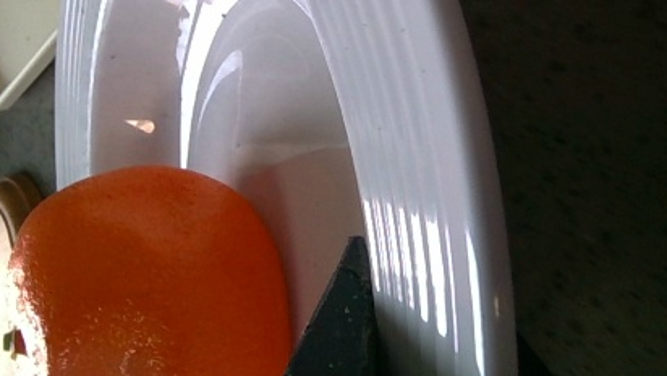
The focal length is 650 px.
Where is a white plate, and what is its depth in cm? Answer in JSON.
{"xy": [263, 34], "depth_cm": 15.1}
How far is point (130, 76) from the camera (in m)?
0.19
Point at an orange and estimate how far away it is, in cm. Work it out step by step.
Pixel: (148, 289)
Edges: (17, 343), (287, 314)
Apparent size = √((287 − 17)² + (343 − 314)²) = 272 px
True size ≈ 5.5 cm
Distance from the camera = focal length × true size ÷ apparent size = 650 × 5.5 ÷ 272 = 13.1 cm
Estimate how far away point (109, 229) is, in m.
0.14
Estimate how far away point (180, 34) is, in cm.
17.6
